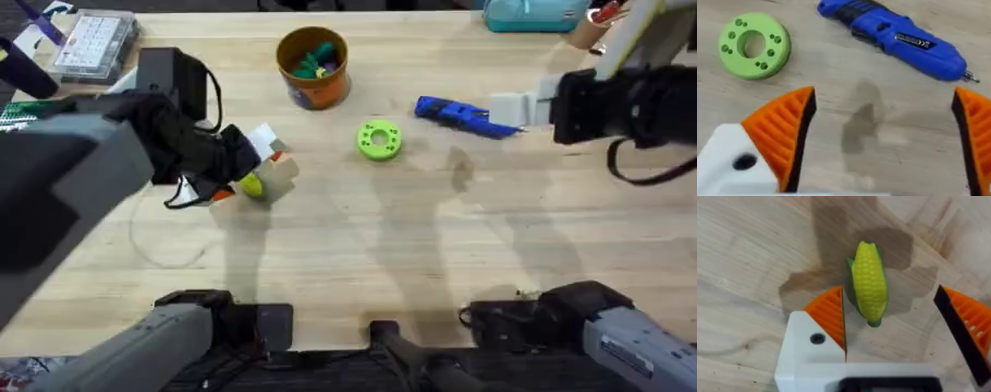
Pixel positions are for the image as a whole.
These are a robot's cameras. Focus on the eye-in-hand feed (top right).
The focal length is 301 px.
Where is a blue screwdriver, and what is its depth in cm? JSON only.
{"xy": [892, 35], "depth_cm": 35.5}
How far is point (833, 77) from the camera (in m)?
0.404
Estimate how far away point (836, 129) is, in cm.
40.6
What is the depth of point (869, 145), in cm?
40.8
